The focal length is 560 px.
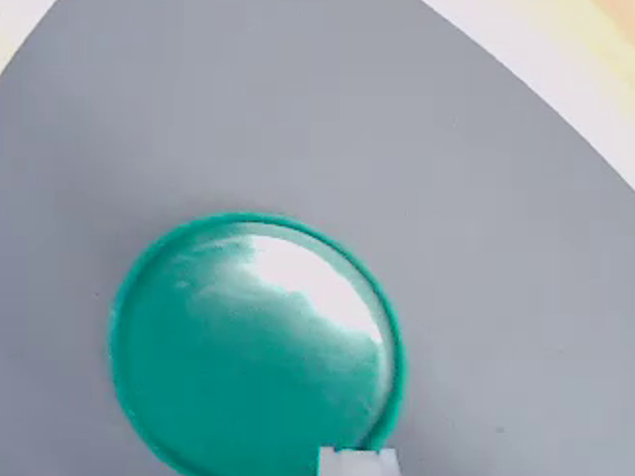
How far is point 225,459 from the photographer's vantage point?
0.495 ft

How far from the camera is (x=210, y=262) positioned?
15.2 cm

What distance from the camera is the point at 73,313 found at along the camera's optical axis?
0.514ft

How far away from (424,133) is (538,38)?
5.3cm

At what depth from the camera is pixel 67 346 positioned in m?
0.156

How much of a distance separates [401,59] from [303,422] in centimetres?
11.0

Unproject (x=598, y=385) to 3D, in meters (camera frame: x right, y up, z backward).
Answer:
(0.091, -0.051, -0.153)

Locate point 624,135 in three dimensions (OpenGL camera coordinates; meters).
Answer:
(0.101, 0.033, -0.155)

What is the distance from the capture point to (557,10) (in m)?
0.156

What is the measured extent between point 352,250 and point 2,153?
0.126 m

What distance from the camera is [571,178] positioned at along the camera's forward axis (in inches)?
6.09

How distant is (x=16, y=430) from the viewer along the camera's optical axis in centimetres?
15.6

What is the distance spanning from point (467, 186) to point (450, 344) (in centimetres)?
4.6

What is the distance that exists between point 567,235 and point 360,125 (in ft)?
0.233

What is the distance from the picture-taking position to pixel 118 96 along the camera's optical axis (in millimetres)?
158

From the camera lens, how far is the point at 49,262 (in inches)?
6.19

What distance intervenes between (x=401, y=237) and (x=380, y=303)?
0.020 m

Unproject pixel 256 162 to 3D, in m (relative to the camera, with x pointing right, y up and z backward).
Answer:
(-0.017, 0.021, -0.157)
